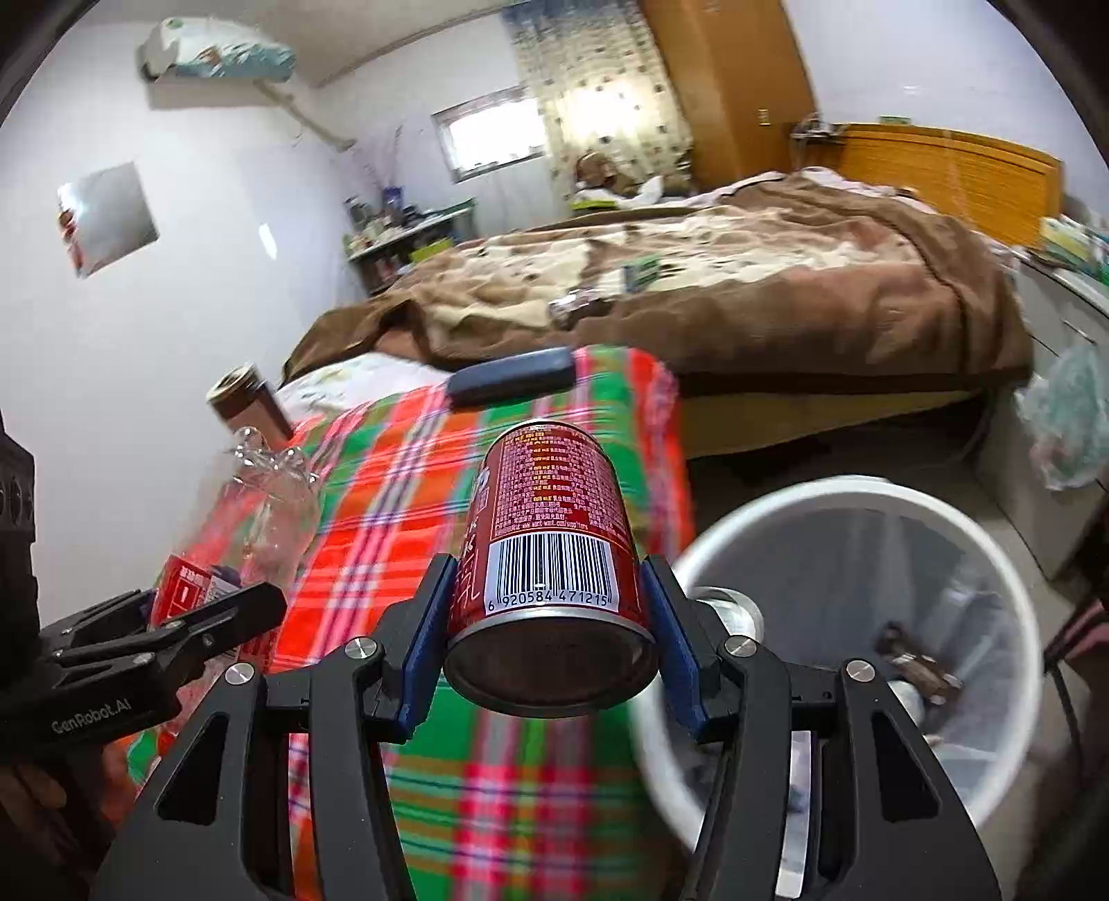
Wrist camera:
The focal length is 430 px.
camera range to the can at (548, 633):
88 millimeters.
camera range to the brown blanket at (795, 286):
571 millimeters.
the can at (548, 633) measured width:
46 millimeters.
